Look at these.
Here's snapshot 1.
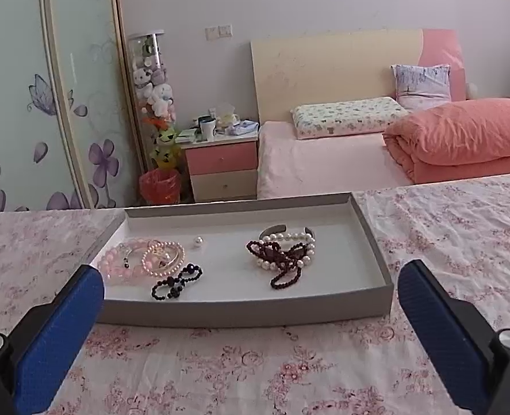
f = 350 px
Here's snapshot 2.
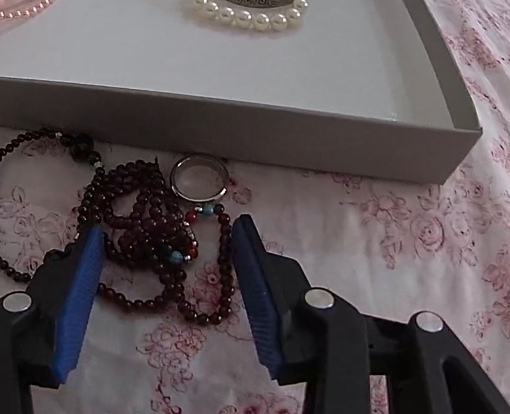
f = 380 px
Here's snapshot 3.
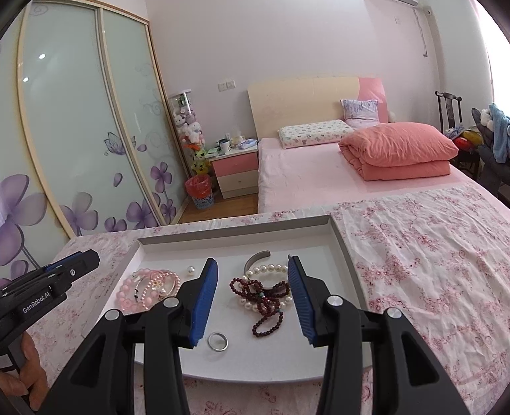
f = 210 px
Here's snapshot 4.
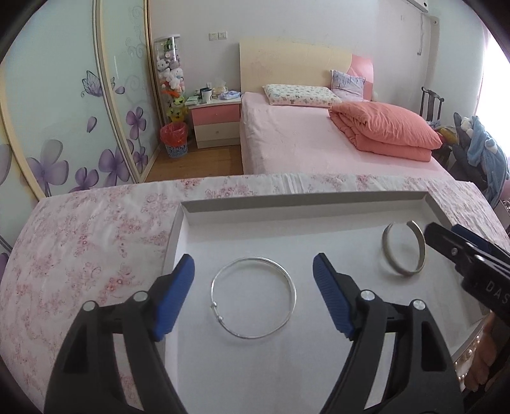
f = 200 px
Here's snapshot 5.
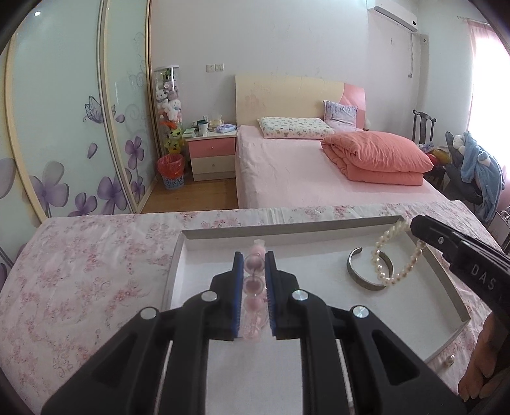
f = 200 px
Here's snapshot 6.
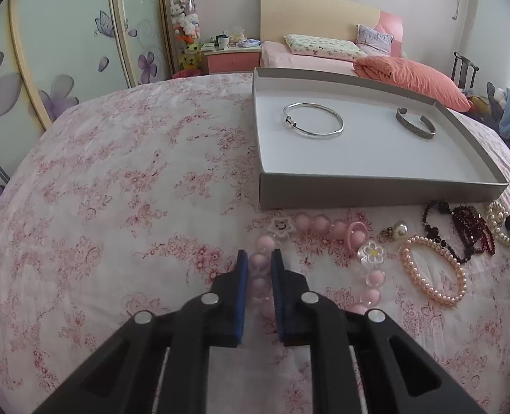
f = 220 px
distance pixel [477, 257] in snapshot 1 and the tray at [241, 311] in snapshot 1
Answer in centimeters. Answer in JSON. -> {"answer_cm": 26.3}
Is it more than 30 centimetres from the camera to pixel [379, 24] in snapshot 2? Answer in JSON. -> {"answer": false}
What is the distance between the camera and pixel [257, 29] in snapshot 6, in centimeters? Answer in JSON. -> {"answer_cm": 151.9}
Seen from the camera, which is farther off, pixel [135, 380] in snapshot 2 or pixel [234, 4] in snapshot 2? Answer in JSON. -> {"answer": "pixel [234, 4] in snapshot 2"}
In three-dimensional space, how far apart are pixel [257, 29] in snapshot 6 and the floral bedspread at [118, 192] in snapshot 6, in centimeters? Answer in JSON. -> {"answer_cm": 212.1}
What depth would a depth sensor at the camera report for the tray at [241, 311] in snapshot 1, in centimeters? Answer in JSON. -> {"answer_cm": 29.7}
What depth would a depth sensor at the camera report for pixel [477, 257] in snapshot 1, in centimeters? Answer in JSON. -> {"answer_cm": 33.9}
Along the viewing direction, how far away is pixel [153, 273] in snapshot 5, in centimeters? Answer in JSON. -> {"answer_cm": 21.3}
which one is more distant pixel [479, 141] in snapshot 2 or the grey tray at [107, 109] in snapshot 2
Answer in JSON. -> {"answer": "pixel [479, 141] in snapshot 2"}
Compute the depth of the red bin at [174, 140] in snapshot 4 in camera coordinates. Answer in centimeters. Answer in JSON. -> {"answer_cm": 157.8}
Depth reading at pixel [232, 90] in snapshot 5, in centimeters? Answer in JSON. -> {"answer_cm": 176.3}
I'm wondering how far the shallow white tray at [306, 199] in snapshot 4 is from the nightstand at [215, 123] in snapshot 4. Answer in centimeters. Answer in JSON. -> {"answer_cm": 167.9}
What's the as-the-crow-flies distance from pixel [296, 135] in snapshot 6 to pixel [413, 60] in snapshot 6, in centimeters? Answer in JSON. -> {"answer_cm": 281.9}
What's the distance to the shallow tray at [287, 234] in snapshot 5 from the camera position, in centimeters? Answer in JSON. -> {"answer_cm": 24.6}
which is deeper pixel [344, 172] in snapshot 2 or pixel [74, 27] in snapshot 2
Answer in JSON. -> {"answer": "pixel [74, 27] in snapshot 2"}
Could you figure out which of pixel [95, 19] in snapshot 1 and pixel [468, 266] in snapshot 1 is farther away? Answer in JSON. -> {"answer": "pixel [95, 19] in snapshot 1"}
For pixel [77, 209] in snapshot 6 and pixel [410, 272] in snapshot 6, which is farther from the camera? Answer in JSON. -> {"answer": "pixel [77, 209] in snapshot 6"}
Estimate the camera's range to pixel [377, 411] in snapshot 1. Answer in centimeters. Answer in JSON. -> {"answer_cm": 20.9}
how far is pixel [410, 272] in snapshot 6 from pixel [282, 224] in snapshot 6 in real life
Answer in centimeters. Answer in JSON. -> {"answer_cm": 9.9}
